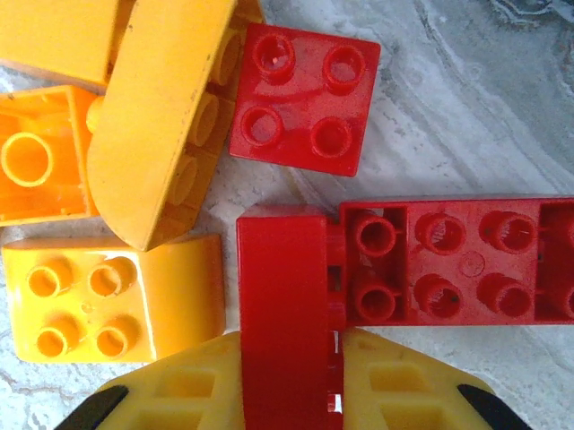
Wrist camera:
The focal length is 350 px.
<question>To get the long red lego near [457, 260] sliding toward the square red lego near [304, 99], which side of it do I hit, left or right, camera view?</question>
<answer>Right.</answer>
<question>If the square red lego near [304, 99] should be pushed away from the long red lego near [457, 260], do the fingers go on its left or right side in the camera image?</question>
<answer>Right.</answer>
